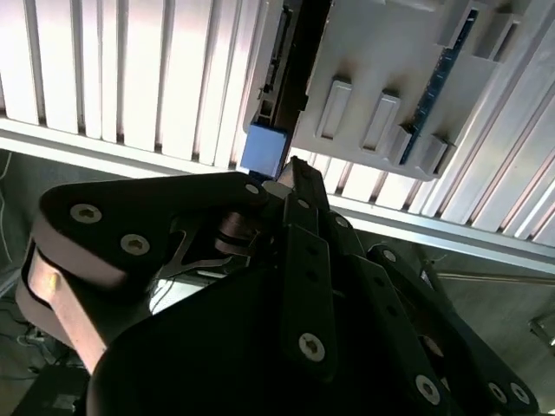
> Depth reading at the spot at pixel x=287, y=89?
about 17.7cm
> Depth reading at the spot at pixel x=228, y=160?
about 36.5cm
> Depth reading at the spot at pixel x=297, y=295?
about 7.8cm
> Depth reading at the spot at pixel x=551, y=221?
about 38.5cm
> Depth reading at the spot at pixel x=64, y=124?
about 35.1cm
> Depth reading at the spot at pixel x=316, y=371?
about 6.2cm
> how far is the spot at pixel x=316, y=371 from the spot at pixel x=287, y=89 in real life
about 14.6cm
